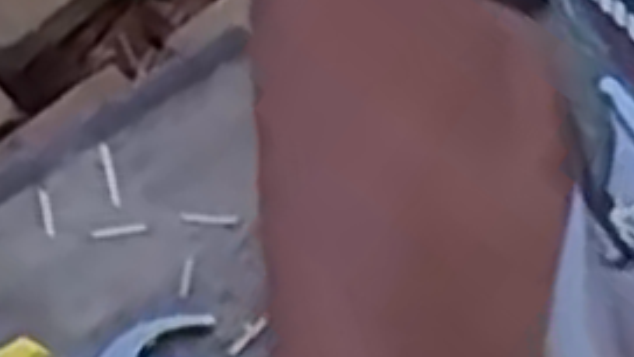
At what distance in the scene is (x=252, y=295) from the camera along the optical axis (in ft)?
2.32

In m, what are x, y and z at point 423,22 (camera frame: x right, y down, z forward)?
(0.024, -0.036, 0.380)

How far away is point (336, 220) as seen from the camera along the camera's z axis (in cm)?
37.5

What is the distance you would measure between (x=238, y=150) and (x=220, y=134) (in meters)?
0.01

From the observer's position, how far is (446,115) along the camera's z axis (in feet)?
1.24

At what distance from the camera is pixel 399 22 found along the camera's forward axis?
0.38 metres

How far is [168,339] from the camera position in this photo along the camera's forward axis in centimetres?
68.2

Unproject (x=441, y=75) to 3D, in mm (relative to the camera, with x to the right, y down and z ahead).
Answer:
(29, -23, 379)

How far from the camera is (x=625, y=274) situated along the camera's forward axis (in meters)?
0.38

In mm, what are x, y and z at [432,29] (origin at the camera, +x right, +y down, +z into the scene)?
(26, -34, 379)

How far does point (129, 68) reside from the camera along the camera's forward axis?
5.810 ft

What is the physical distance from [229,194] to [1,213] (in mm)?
102

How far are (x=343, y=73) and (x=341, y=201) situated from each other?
0.03 m

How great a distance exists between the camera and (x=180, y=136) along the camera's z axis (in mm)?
745

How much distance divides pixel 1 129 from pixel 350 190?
1.31 metres

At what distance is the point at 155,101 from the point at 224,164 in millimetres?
49

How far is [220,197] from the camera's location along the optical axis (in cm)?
72.8

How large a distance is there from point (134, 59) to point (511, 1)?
4.703ft
